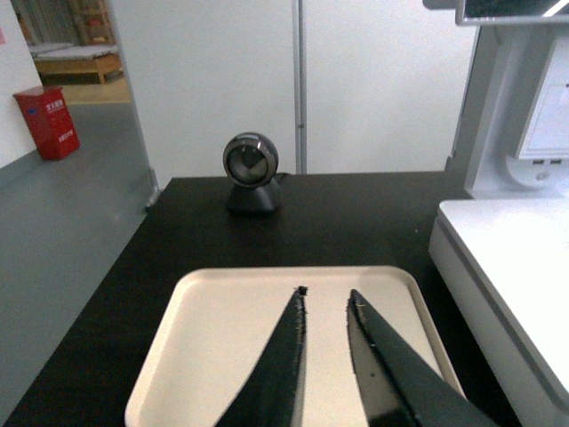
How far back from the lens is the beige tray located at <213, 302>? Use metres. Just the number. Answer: 0.441
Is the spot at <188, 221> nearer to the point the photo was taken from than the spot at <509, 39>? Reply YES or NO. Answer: NO
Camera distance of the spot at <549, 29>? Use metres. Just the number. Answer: 0.402
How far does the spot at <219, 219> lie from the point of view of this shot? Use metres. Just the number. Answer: 0.609
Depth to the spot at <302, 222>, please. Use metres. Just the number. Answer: 0.595
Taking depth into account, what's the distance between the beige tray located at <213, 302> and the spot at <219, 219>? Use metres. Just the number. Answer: 0.200
